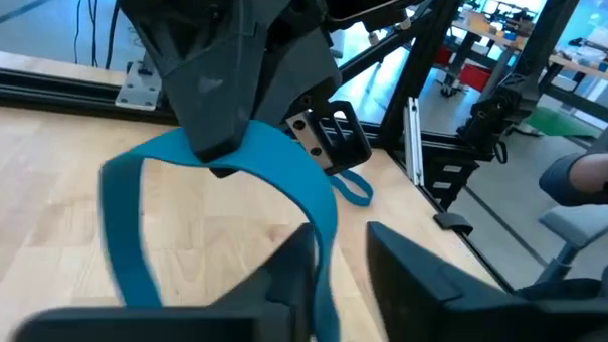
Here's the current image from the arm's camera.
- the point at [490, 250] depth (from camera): 1.85 metres
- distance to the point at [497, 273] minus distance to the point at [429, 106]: -3.23 metres
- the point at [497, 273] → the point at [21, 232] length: 0.49 metres
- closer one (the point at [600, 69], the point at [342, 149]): The point at [342, 149]
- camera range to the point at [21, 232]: 0.27 metres
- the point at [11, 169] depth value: 0.32 metres
